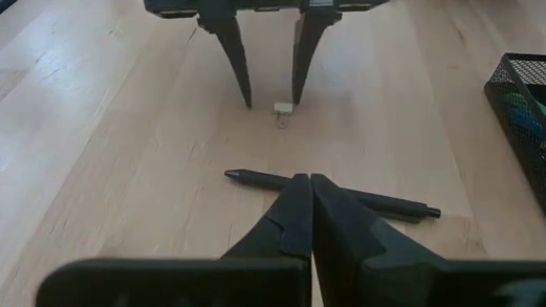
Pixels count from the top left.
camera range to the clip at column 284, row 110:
11.0 inches
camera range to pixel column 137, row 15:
14.9 inches
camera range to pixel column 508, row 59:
10.8 inches
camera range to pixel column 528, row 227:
8.5 inches
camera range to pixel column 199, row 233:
8.4 inches
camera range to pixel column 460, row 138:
10.4 inches
